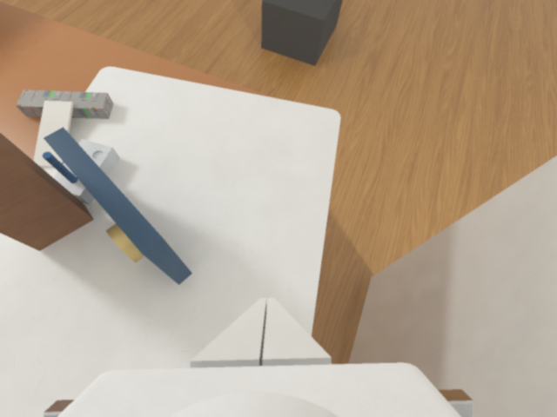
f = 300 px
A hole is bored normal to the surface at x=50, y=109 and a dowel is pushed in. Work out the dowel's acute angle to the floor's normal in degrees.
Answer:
13
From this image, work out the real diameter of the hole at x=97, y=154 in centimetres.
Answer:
1.5
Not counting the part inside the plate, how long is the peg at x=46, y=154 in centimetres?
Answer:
5.9
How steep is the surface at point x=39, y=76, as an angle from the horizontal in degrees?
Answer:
0
